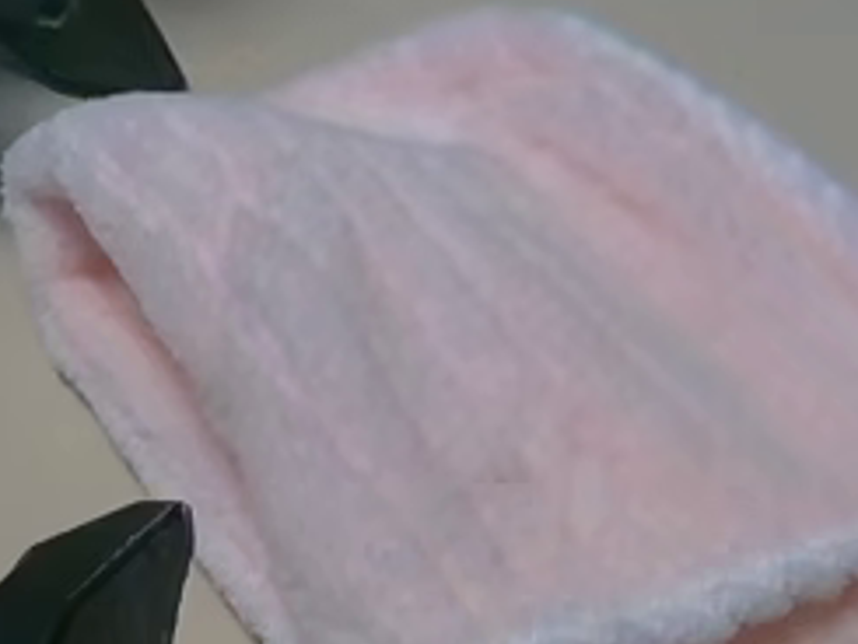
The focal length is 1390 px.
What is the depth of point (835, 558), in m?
0.207
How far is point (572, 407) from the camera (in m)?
0.228
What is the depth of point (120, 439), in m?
0.269
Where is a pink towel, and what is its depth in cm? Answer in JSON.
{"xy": [551, 400], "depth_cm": 22.8}
